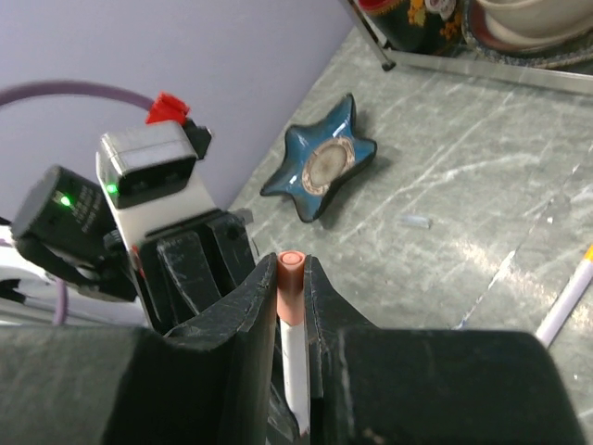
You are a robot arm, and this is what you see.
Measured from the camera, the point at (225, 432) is 66 millimetres away.
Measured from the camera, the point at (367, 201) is 501 millimetres away.
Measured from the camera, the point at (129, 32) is 571 millimetres away.
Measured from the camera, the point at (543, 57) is 371 millimetres away.
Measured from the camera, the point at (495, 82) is 444 millimetres away.
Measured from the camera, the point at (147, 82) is 611 millimetres away.
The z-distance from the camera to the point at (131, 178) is 181 millimetres.
